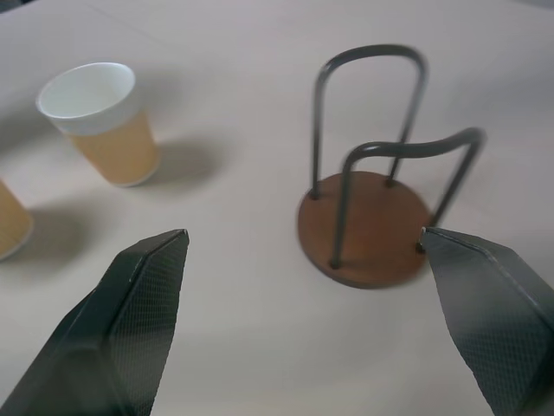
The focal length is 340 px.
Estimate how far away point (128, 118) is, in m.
0.263
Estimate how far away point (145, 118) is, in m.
0.284
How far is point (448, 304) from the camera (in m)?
0.087
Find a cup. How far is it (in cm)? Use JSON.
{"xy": [99, 120], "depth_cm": 25.1}
